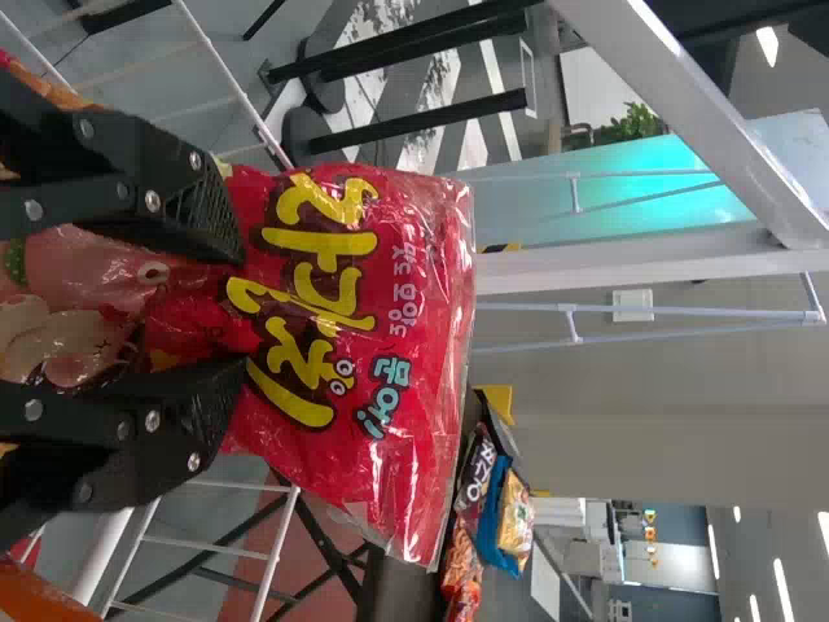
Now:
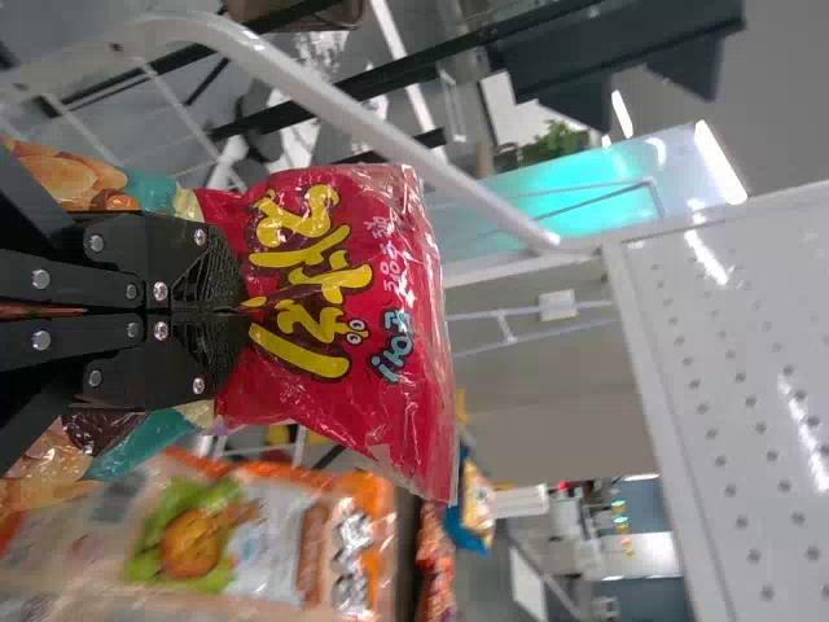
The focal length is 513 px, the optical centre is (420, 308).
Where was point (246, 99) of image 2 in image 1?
[311, 40]
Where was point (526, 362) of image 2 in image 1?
[590, 366]
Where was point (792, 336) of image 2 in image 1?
out of view
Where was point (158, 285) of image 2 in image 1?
moved
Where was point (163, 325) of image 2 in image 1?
moved
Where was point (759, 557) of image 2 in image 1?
out of view
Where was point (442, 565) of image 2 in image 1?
[468, 591]
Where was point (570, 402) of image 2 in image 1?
[636, 419]
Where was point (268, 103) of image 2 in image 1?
[335, 44]
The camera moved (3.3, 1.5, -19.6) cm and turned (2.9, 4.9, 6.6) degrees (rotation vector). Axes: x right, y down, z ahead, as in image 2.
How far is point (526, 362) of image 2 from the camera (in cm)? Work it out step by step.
In image 1: (590, 366)
Lens distortion: small
Without the rotation = (590, 366) rotated by (-2.9, -4.9, -6.6) degrees = (550, 374)
Shift in x = 550 - 526 = 24 px
Pixels from centre = 550 - 420 = 130 px
Depth = (focal length * move right - pixels from centre * move ahead) / shift = (513 * 3.3 - 130 * (-19.6)) / 24 = (1692.9 - (-2548)) / 24 = 4240.9 / 24 = 176.7 cm
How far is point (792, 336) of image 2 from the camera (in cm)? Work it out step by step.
In image 1: out of view, so can't triangulate
Estimated depth: about 30.5 cm
